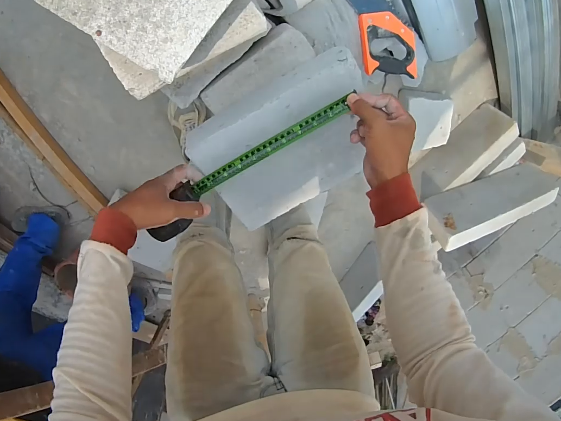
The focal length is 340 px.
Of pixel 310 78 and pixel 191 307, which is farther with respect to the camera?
pixel 191 307

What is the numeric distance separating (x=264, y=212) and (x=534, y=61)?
3.680 feet

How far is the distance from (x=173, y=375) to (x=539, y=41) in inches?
54.66

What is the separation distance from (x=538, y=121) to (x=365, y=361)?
4.605ft

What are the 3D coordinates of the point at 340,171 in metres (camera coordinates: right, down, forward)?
(0.106, -0.067, 0.578)

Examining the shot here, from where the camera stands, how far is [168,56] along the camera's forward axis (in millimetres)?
325

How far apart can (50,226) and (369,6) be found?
1244 millimetres

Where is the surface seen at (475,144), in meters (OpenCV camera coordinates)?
(0.759, -0.238, 1.114)

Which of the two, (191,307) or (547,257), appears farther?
(547,257)

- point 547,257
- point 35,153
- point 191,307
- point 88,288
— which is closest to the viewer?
point 88,288

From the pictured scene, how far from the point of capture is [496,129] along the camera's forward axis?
1077 millimetres

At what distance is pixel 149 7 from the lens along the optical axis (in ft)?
0.939

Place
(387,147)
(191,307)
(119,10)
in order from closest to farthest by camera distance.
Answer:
(119,10)
(387,147)
(191,307)

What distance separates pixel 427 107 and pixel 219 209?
30.74 inches

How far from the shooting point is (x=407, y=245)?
391mm

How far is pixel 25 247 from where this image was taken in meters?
0.953

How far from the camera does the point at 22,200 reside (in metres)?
1.055

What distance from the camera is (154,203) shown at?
40.6 centimetres

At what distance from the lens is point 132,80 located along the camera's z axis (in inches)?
15.69

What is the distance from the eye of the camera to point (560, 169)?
1135mm

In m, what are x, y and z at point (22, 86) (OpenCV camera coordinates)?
(-0.826, -0.382, 0.779)

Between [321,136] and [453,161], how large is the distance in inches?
34.74
